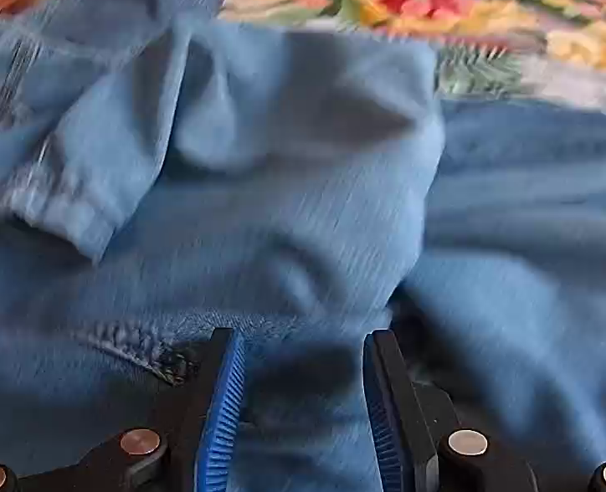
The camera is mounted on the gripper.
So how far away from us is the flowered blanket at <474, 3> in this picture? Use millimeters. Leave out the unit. 944
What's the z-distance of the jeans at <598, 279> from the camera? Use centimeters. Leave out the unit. 18.8
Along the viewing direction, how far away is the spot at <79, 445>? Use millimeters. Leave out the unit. 156
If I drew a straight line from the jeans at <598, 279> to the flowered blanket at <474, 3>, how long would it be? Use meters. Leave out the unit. 0.941
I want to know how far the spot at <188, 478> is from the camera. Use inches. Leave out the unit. 2.9
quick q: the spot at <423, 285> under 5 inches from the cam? no
